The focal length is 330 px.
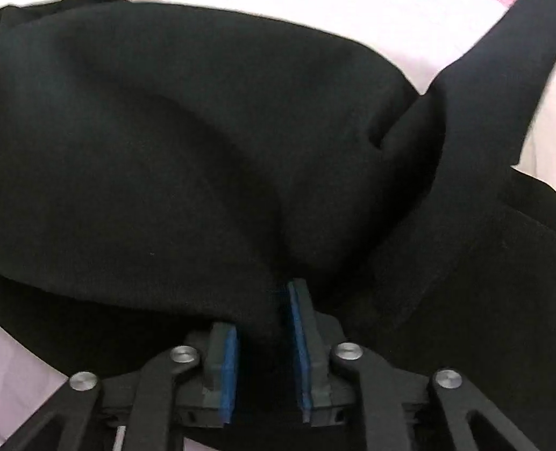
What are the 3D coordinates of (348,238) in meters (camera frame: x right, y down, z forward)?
(0.027, 0.005, 0.125)

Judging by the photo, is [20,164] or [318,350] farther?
[20,164]

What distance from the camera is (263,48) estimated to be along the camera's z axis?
5.71 inches

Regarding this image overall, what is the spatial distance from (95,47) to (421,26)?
0.228 m

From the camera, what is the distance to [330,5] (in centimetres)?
20.3

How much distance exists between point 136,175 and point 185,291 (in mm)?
51

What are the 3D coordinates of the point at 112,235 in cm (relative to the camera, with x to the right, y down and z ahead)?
(-6.2, 0.4, 11.4)

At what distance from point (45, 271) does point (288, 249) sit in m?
0.099

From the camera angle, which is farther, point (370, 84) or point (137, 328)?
point (370, 84)

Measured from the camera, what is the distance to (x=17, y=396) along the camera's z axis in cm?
10.7

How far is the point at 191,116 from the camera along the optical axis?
5.41 inches

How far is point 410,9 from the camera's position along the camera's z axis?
211 mm

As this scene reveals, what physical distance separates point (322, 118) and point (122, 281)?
0.106m

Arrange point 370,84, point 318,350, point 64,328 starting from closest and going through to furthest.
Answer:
point 318,350 < point 64,328 < point 370,84

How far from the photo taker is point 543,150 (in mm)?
174

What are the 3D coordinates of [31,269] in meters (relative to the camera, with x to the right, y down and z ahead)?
(-0.102, 0.020, 0.109)

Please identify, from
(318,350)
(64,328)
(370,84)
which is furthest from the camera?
(370,84)

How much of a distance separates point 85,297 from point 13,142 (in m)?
0.090

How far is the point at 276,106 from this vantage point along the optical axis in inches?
5.57

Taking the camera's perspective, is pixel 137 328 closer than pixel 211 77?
Yes

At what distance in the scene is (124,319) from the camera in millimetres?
119

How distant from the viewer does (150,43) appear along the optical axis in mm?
142

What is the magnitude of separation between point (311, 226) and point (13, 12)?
0.300 meters
